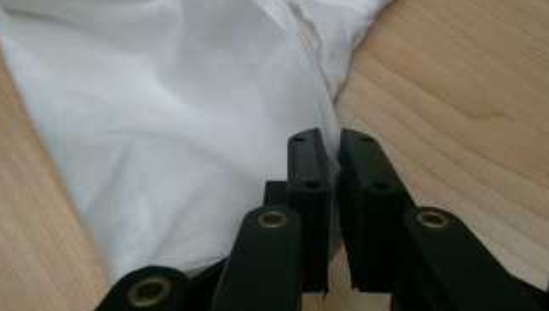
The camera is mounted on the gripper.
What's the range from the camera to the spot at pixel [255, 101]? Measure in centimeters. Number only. 14.2
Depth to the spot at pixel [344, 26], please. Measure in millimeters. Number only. 169
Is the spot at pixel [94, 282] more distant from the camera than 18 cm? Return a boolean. False
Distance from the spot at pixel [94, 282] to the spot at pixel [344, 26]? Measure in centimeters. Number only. 14.5
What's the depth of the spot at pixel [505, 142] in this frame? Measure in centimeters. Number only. 15.4
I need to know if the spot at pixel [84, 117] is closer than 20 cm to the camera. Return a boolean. True
